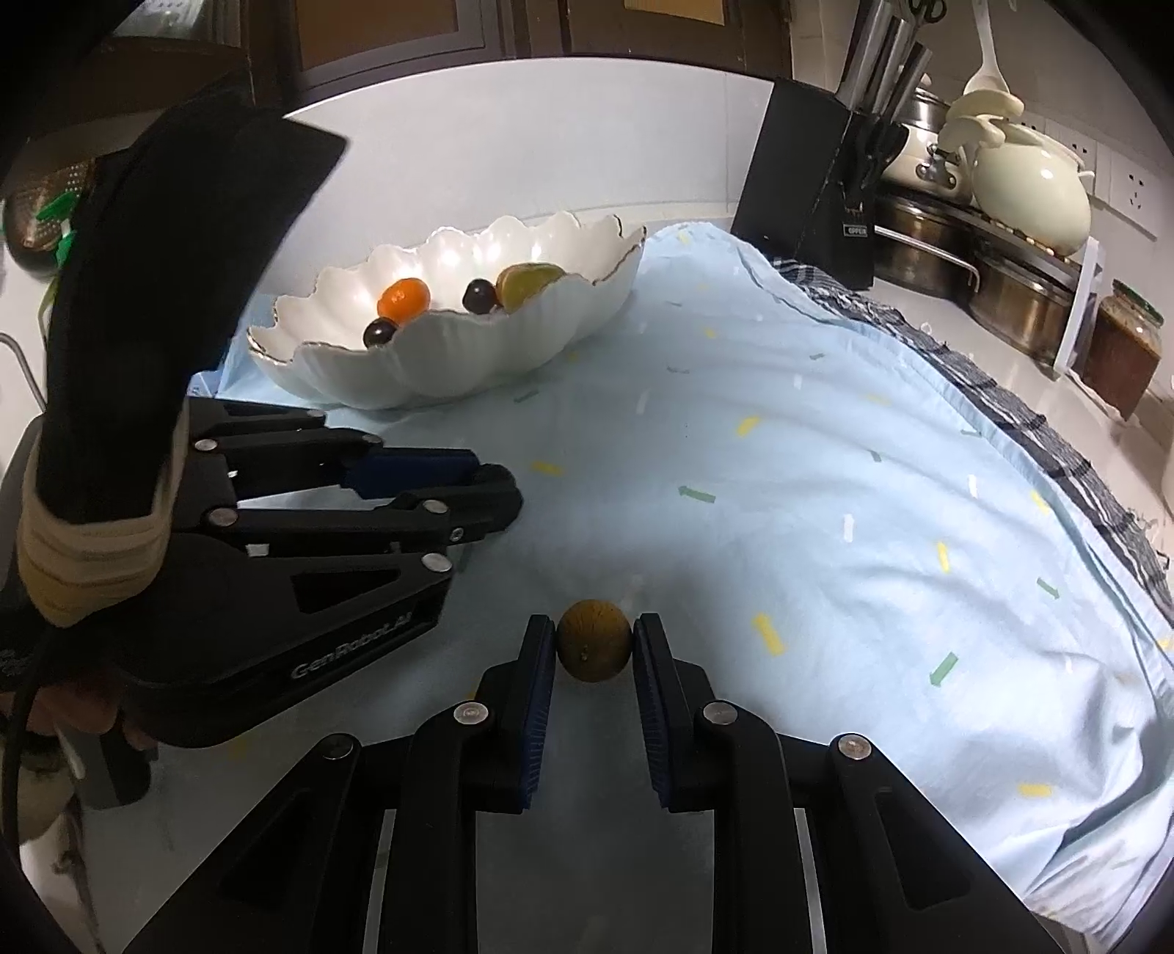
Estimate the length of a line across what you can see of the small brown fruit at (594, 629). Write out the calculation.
Real size ~ 2.3 cm
Endpoints: (594, 599), (594, 682)
Size in pixels = 682 - 599 = 83 px
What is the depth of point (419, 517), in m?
0.117
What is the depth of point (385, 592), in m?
0.087
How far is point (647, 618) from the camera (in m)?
0.113
